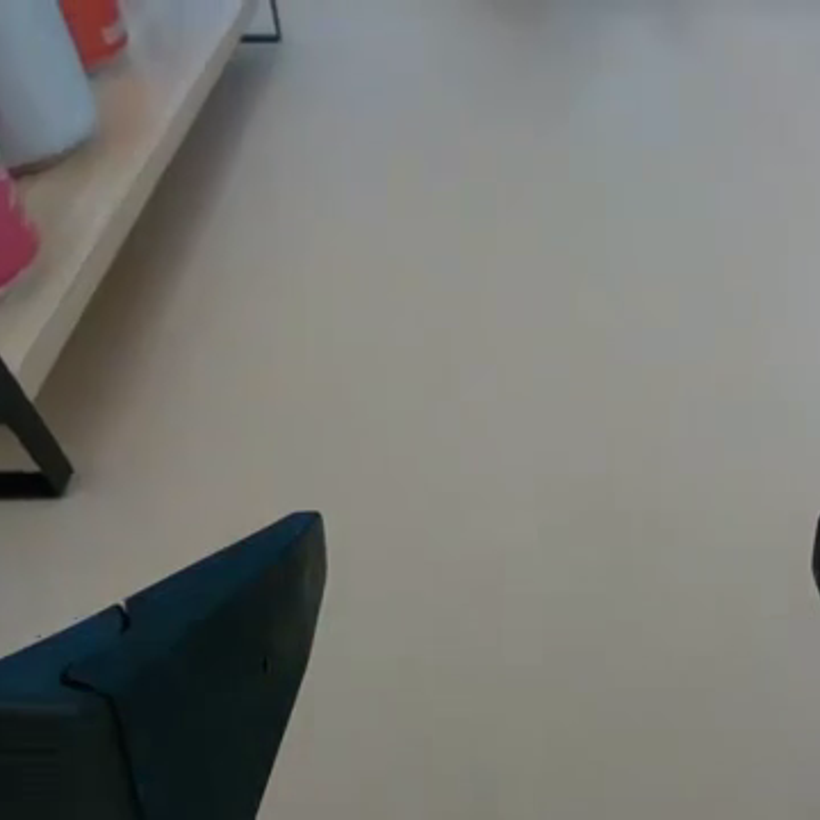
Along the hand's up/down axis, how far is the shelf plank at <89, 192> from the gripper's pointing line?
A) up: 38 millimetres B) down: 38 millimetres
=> A)
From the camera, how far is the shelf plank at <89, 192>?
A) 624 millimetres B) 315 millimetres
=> B)
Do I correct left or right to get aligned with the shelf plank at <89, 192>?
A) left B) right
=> A)
